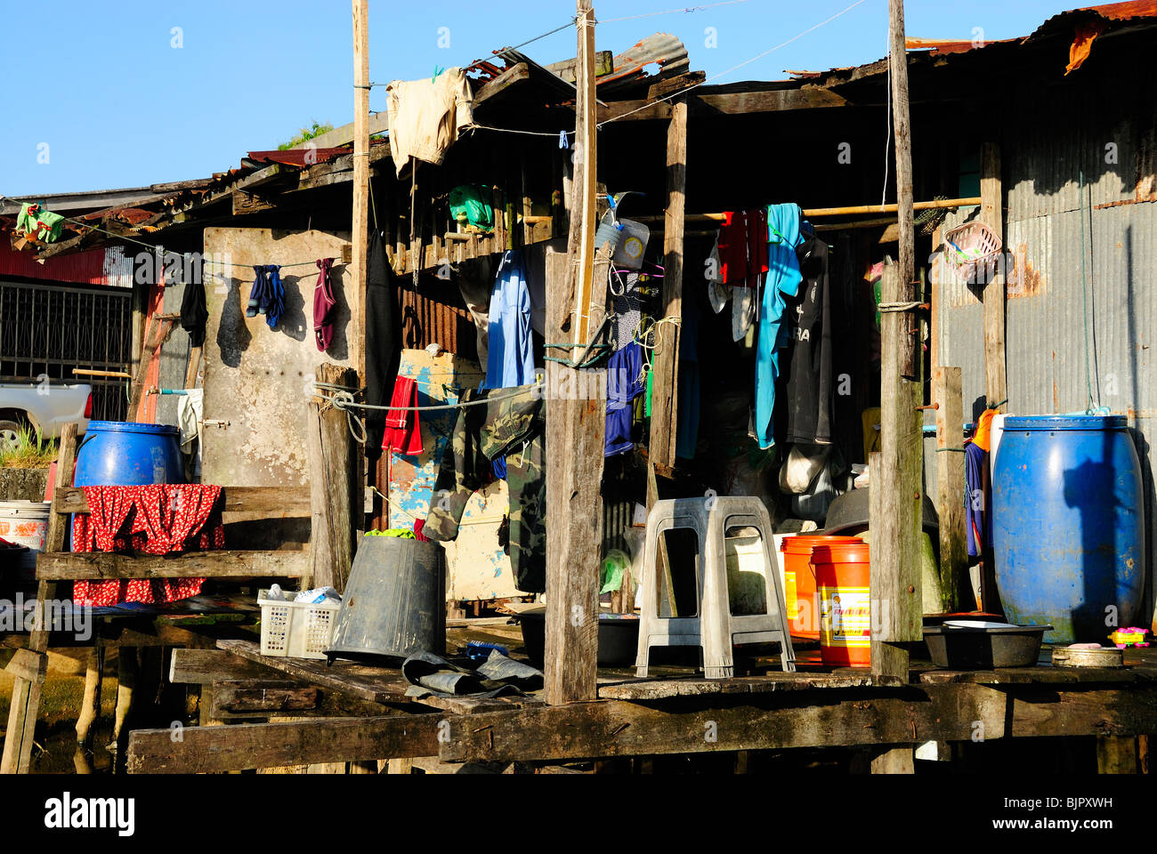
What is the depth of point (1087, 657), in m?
6.000
